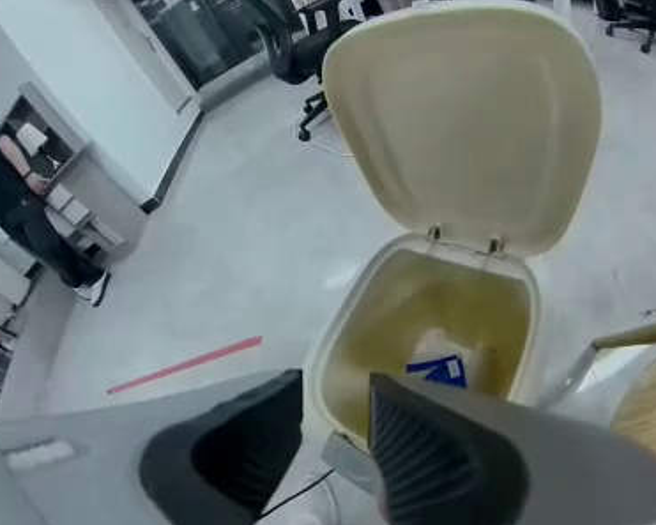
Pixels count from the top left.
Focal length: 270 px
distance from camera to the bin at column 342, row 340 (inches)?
Around 11.9 inches.

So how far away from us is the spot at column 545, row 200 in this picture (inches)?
Around 6.3 inches.

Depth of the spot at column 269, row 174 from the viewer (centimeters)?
Around 138.7 centimeters.

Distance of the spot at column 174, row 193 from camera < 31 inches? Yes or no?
No.

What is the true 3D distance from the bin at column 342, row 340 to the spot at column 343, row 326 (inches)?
Around 0.7 inches.

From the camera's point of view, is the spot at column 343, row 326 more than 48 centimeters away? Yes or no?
No.

